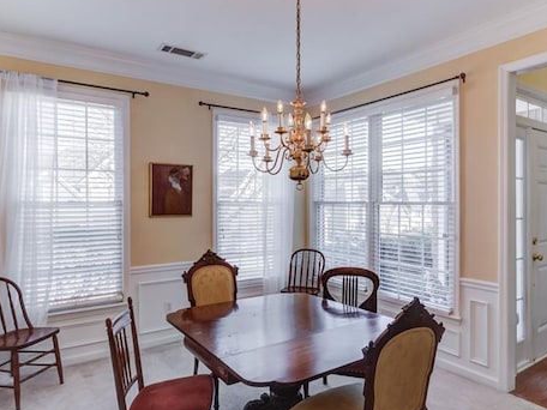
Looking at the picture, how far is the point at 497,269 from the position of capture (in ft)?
9.58

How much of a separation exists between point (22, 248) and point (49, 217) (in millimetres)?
325

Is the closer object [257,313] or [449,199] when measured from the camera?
[257,313]

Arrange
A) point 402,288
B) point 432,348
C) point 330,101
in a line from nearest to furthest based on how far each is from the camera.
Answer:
1. point 432,348
2. point 402,288
3. point 330,101

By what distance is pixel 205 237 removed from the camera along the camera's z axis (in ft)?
14.5

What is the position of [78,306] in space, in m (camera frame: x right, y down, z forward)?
(-1.81, 0.95, 3.74)

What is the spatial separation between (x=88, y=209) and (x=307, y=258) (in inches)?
98.1

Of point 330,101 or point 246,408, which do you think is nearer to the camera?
point 246,408

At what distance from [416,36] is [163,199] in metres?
2.93

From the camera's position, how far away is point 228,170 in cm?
453

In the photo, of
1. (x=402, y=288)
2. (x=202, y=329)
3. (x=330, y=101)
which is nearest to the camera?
(x=202, y=329)

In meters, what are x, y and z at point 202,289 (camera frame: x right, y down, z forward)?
(-0.57, 0.69, 3.18)

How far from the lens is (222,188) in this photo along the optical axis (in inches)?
177

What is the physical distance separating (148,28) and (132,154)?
128cm

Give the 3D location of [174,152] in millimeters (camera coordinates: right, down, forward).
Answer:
(-1057, -566, 4218)

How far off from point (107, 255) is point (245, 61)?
2.37 m

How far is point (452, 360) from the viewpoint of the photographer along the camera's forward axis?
327cm

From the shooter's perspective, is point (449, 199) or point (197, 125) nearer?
point (449, 199)

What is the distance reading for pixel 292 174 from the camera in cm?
229

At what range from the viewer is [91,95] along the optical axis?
3.78 metres

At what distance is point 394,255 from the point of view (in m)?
3.84

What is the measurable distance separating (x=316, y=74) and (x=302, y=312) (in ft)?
9.04

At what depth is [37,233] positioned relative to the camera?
3487 mm
